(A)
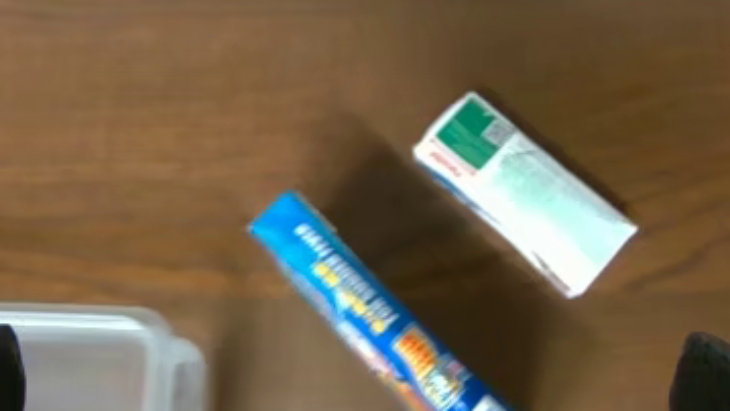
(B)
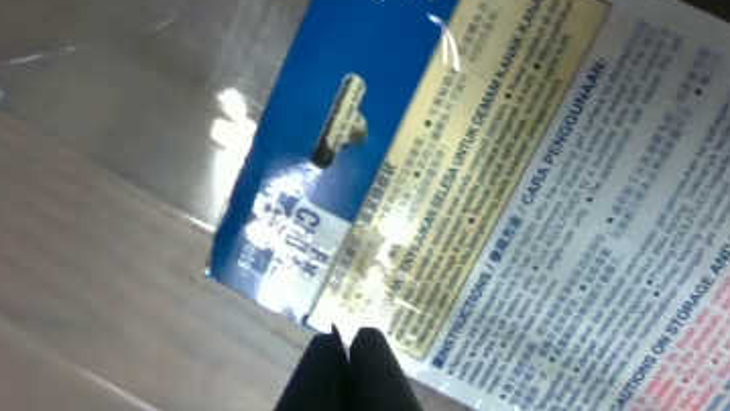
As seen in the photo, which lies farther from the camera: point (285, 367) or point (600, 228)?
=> Comparing how far point (285, 367) and point (600, 228) are from the camera, the farther is point (285, 367).
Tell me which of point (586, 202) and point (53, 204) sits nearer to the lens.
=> Between point (586, 202) and point (53, 204), the one more in the foreground is point (586, 202).
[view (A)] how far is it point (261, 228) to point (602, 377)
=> The real-world distance between point (261, 228) and point (602, 377) is approximately 20.5 cm.
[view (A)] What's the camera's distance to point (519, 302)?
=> The z-distance from the camera to point (519, 302) is 38.2 cm.
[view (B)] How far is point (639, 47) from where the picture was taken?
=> Measured from the camera, point (639, 47) is 12.4 cm away.
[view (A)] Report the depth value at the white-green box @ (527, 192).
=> Looking through the camera, the white-green box @ (527, 192) is about 36.6 cm away.
